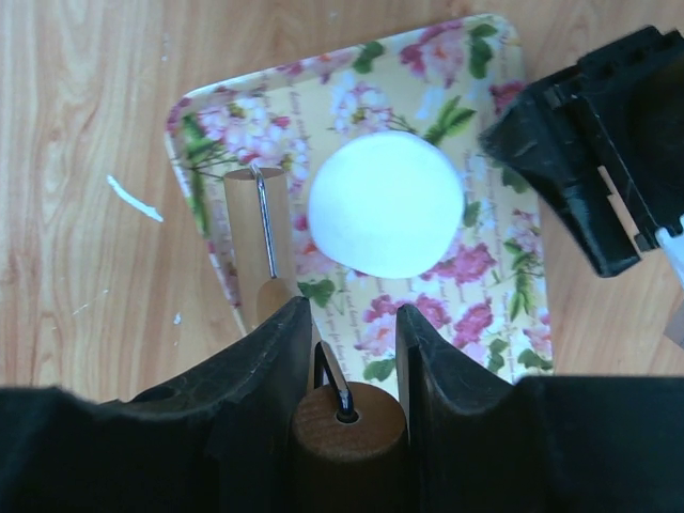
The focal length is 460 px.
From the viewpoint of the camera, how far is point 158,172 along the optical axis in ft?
0.802

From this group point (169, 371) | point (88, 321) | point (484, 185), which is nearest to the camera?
point (88, 321)

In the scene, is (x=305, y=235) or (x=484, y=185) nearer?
(x=305, y=235)

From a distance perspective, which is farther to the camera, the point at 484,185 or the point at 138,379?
the point at 484,185

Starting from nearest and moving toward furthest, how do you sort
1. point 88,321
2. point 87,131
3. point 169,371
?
point 87,131 < point 88,321 < point 169,371

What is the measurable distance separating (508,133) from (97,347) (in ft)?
0.852

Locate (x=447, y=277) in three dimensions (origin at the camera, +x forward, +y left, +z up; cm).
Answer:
(31.9, -7.5, -1.5)

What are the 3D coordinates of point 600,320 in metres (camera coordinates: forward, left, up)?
(0.395, -0.231, -0.057)

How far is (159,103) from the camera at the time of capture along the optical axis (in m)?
0.235

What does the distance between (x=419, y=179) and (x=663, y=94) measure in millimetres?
130

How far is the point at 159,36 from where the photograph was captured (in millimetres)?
226

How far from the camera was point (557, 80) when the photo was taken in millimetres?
209

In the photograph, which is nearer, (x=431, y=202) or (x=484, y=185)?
(x=431, y=202)

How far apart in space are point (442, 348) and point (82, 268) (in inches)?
8.46

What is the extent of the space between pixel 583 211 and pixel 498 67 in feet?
0.409

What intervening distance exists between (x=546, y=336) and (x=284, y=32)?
0.944 ft

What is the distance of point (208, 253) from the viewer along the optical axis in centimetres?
26.5

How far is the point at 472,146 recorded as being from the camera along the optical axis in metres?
0.298

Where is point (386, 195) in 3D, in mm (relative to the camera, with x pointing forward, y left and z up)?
(275, -27, 37)

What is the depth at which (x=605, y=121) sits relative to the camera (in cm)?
19.5

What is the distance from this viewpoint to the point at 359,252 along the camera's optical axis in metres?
0.285

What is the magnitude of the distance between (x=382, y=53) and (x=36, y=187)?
0.624ft

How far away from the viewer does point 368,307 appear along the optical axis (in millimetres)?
305
